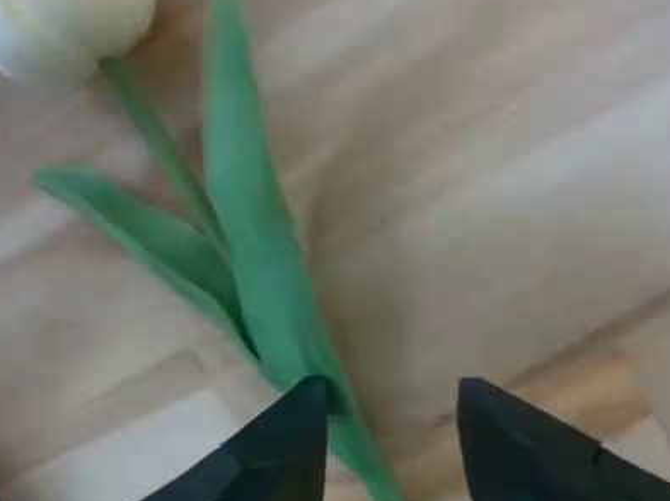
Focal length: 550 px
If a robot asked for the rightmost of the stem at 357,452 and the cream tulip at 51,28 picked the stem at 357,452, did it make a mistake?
no
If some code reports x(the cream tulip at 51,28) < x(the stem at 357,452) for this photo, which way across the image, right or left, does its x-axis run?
right
